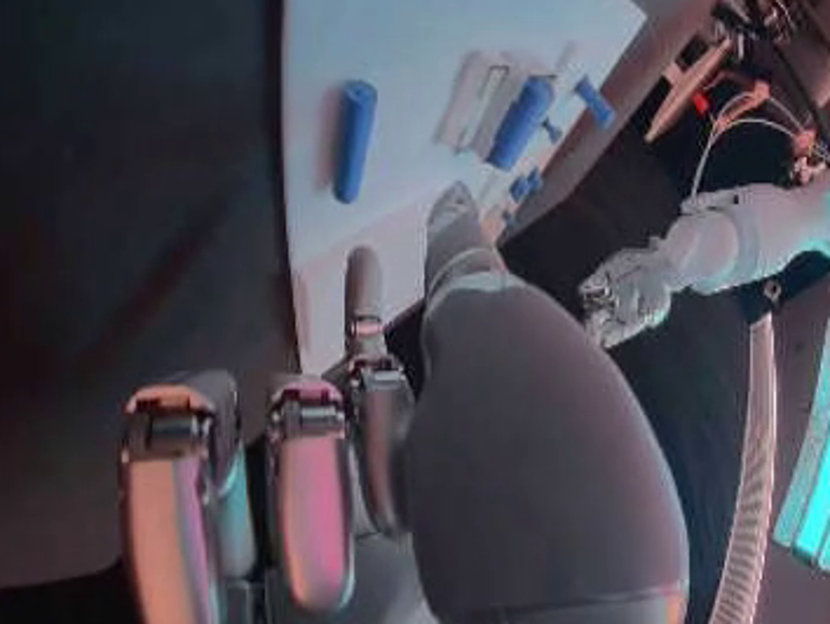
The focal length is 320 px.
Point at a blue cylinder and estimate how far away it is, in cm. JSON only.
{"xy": [357, 99], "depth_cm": 10.9}
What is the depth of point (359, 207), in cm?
19.1
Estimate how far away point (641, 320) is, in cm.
36.0
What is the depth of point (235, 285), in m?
0.160
